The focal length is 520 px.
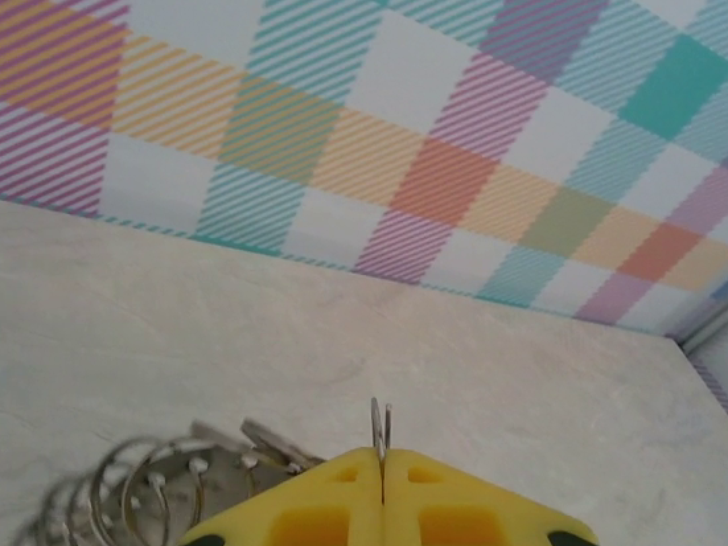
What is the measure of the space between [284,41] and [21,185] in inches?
10.22

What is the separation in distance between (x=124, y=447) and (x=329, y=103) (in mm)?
311

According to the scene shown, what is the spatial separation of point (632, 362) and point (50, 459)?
0.672 meters

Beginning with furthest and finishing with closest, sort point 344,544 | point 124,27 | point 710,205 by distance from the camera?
point 710,205, point 124,27, point 344,544

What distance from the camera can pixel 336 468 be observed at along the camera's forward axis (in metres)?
0.082

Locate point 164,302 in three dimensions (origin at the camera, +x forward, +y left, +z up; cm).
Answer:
(43.5, 16.6, -2.4)

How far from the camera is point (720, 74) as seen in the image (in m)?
0.505

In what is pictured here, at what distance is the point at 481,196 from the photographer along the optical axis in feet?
1.820

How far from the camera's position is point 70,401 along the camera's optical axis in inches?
13.52

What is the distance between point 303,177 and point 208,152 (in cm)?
8.9

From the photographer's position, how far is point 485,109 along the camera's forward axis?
1.591 feet

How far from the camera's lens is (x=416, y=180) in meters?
0.526

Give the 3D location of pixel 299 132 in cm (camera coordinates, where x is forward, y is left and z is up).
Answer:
(46.7, 5.8, 12.5)

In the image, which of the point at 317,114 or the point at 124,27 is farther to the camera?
the point at 317,114

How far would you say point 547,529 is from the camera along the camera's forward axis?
2.49 inches

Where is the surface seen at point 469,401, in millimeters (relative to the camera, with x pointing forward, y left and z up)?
(504, -104, -126)

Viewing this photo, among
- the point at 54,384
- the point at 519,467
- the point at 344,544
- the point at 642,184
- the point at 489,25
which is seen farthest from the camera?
the point at 642,184

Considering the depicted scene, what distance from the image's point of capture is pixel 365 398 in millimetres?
451

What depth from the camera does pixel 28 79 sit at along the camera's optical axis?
0.398 metres

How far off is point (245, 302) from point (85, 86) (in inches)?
8.38

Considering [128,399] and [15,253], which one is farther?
[15,253]

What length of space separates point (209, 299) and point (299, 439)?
148 mm

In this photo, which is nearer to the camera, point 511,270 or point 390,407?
point 390,407
